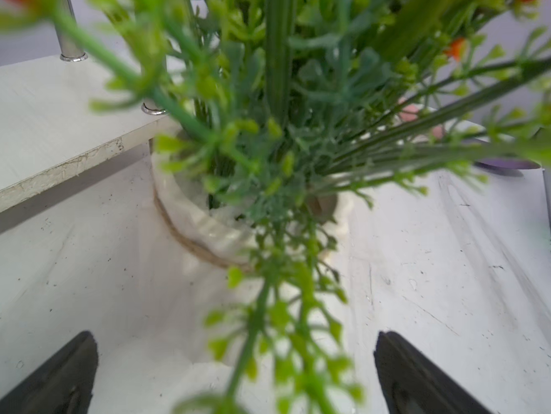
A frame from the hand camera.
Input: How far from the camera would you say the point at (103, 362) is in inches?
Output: Somewhere near 6.9 in.
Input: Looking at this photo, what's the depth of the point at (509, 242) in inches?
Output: Maybe 12.8 in.
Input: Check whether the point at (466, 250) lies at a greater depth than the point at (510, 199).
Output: no
